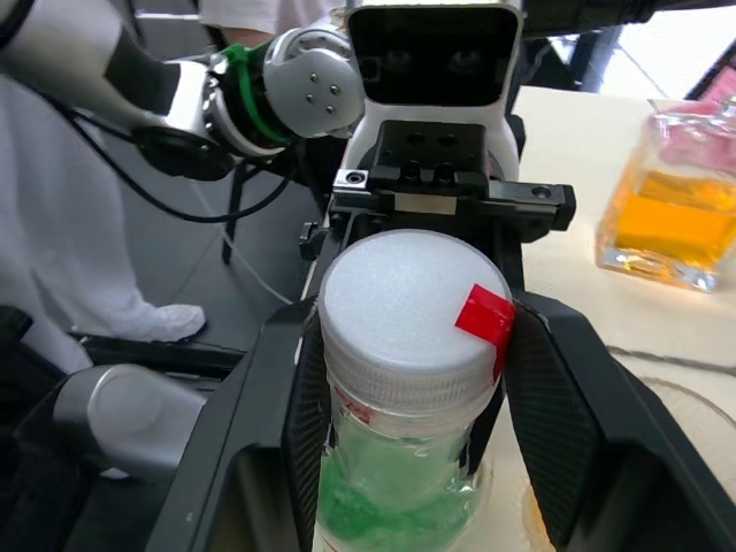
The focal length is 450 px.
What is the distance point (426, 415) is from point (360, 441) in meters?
0.023

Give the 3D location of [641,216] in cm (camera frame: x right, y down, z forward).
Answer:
(21.4, -4.4, 34.8)

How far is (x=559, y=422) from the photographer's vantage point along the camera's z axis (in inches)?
2.65

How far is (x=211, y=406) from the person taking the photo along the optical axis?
66 mm

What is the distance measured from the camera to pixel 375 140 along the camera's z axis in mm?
155

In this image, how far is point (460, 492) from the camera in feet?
0.417

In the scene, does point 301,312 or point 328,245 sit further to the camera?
point 328,245

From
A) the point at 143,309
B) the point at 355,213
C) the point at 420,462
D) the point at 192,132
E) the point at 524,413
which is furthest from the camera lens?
the point at 143,309

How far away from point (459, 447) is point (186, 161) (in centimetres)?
27.5

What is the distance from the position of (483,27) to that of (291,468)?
0.344 feet

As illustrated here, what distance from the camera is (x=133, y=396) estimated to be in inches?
15.91

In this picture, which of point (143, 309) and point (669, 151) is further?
point (143, 309)

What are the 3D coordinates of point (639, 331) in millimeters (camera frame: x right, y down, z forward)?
(203, 44, 333)

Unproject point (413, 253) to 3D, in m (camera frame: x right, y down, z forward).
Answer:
(0.010, -0.004, 0.095)

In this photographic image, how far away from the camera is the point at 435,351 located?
0.081 metres

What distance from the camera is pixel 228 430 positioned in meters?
0.062

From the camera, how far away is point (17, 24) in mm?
230

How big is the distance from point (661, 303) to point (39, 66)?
0.453 m

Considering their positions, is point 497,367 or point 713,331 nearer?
point 497,367

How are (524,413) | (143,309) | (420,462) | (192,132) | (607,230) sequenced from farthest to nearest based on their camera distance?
(143,309) > (607,230) > (192,132) > (420,462) > (524,413)

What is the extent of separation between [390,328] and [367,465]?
0.143ft

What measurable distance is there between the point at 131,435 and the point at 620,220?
1.464 feet

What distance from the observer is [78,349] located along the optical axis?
92.7 centimetres
